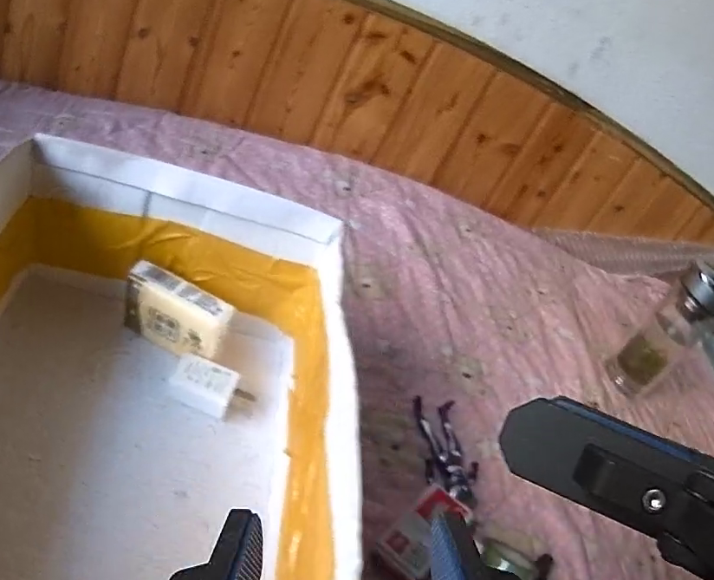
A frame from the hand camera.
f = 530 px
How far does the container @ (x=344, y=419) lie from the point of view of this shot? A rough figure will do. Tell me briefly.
The camera is 23 centimetres from the container @ (x=344, y=419).
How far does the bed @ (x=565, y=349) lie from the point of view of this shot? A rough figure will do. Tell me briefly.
The camera is 59 centimetres from the bed @ (x=565, y=349).
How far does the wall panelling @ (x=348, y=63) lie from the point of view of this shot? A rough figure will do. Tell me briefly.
The camera is 64 centimetres from the wall panelling @ (x=348, y=63).
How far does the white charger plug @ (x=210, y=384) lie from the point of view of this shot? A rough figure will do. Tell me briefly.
The camera is 33 centimetres from the white charger plug @ (x=210, y=384).
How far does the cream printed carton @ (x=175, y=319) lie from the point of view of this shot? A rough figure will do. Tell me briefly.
The camera is 34 centimetres from the cream printed carton @ (x=175, y=319).
